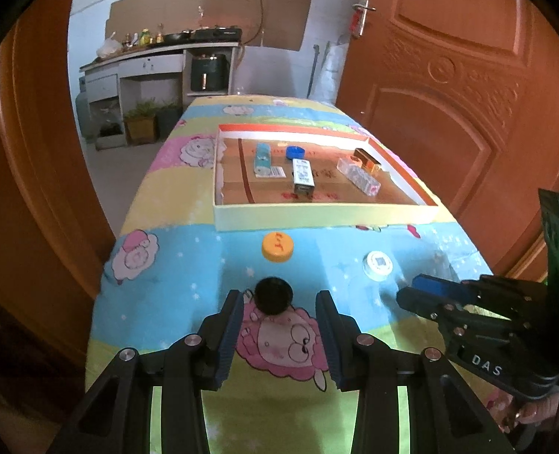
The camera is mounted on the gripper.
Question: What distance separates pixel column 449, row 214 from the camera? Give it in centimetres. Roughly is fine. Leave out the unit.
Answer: 33

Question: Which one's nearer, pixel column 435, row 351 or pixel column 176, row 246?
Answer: pixel column 435, row 351

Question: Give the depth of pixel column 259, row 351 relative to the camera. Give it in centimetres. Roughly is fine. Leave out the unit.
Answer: 15

